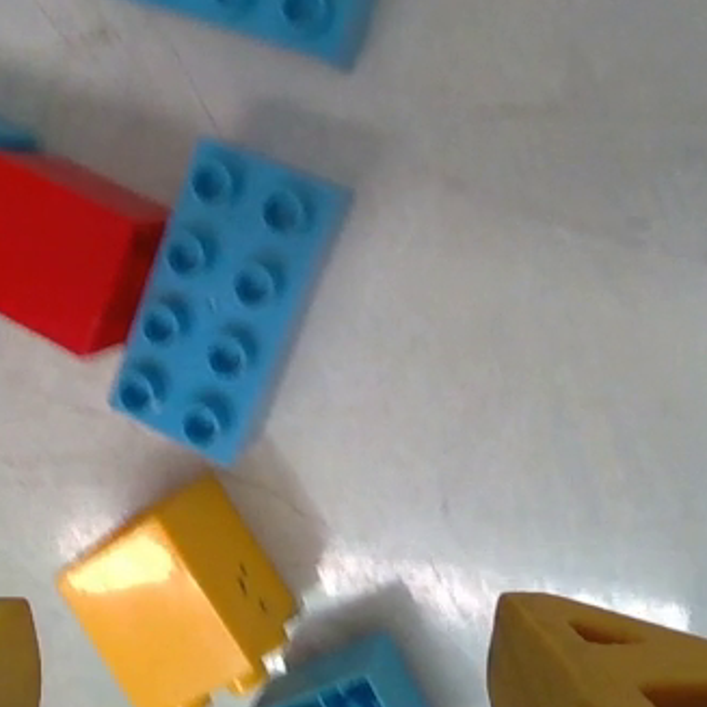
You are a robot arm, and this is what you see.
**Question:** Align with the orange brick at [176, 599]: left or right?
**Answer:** left

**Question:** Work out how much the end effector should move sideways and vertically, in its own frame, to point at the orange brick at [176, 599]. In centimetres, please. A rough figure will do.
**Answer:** left 2 centimetres / down 6 centimetres

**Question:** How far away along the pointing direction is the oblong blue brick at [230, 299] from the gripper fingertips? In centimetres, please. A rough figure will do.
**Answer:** 9 centimetres

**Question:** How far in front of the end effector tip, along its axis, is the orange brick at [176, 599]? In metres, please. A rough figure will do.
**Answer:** 0.07 metres

